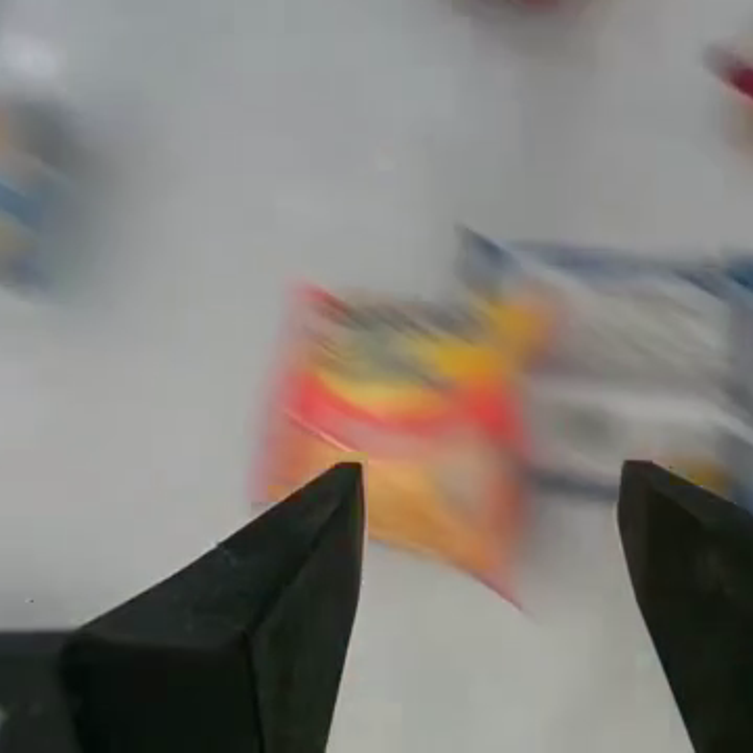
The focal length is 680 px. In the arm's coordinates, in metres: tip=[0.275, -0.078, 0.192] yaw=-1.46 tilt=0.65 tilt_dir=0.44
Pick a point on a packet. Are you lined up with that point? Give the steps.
Packet: at (400, 367)
Going straight down, the gripper lands at: (574, 541)
Offset right in the image ~ -0.063 m
Offset up in the image ~ 0.068 m
Image right, in the arm's axes = (cos(yaw), sin(yaw)) = (cos(-1.46), sin(-1.46)) = (0.111, -0.994)
Image up, in the arm's axes = (-sin(yaw), cos(yaw)) = (0.994, 0.111)
Move = offset right * image right + offset up * image up = -0.063 * (0.111, -0.994) + 0.068 * (0.994, 0.111) = (0.061, 0.070) m
Target = tip + move = (0.275, -0.078) + (0.061, 0.070) = (0.336, -0.008) m
Length of the move = sqrt(0.061**2 + 0.070**2) = 0.093 m
Lined up (within 0.02 m)? 0.093 >= 0.02, so no
